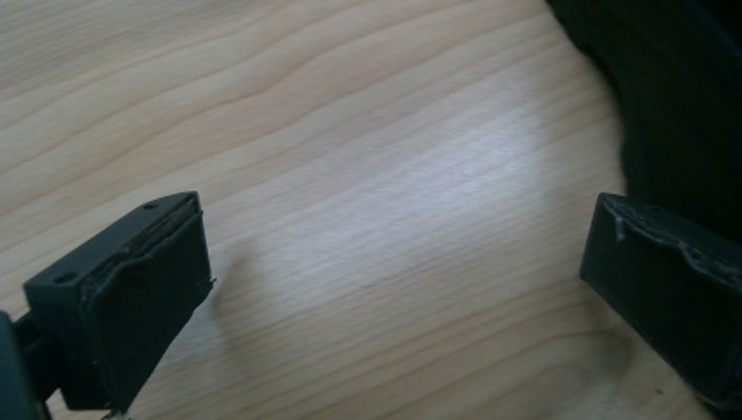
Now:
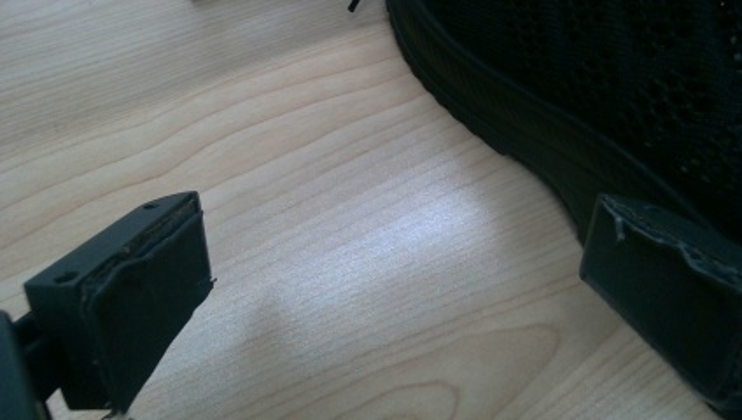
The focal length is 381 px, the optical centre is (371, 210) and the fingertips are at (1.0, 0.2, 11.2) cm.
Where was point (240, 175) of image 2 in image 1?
[352, 94]
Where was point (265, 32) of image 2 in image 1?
out of view
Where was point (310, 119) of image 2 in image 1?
[428, 32]
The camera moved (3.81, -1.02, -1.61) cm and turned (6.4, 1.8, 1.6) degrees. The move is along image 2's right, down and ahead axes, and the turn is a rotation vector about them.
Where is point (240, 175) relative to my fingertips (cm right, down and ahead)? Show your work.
Match in image 1: (352, 94)
Lens distortion: small
Without the rotation = (352, 94) rotated by (-6.4, -1.8, -1.6) degrees = (338, 140)
Disparity in x = 338 - 240 = 98 px
Pixels from centre = 338 - 371 = -33 px
Depth = (focal length * move right - pixels from centre * move ahead) / disparity = (381 * 3.81 - (-33) * (-1.61)) / 98 = (1451.61 - 53.13) / 98 = 1398.48 / 98 = 14.3 cm
Right of the camera = (x - centre x) * depth / focal length = (240 - 371) * 14.3 / 381 = -4.9 cm
Down from the camera = (y - centre y) * depth / focal length = (175 - 210) * 14.3 / 381 = -1.3 cm
From the fingertips = (right, down, depth) - fingertips = (-4.9, -1.3, 14.3) - (1.0, 0.2, 11.2) = (-5.9, -1.5, 3.1) cm
Is that point where the fingertips would close? no
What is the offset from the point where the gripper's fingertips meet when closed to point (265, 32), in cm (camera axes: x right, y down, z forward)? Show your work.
Match in image 1: out of view, so can't triangulate
Depth by eye ~ 17.4 cm
Right of the camera = (x - centre x) * depth / focal length = (265 - 371) * 17.4 / 381 = -4.8 cm
Down from the camera = (y - centre y) * depth / focal length = (32 - 210) * 17.4 / 381 = -8.1 cm
From the fingertips = (right, down, depth) - fingertips = (-4.8, -8.1, 17.4) - (1.0, 0.2, 11.2) = (-5.8, -8.3, 6.2) cm
Is that point where the fingertips would close? no
